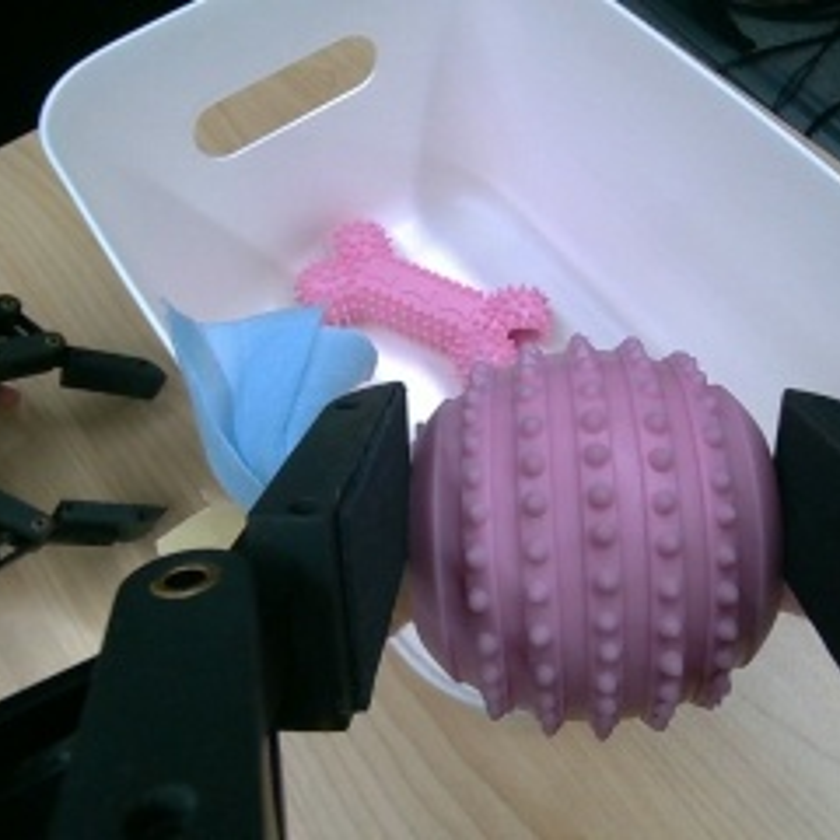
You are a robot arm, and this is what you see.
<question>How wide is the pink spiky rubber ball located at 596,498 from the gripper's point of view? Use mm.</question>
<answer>Around 46 mm</answer>
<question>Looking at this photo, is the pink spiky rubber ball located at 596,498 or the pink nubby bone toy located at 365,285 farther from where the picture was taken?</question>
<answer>The pink nubby bone toy</answer>
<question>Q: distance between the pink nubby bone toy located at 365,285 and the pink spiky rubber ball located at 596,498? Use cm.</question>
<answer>Around 27.8 cm</answer>
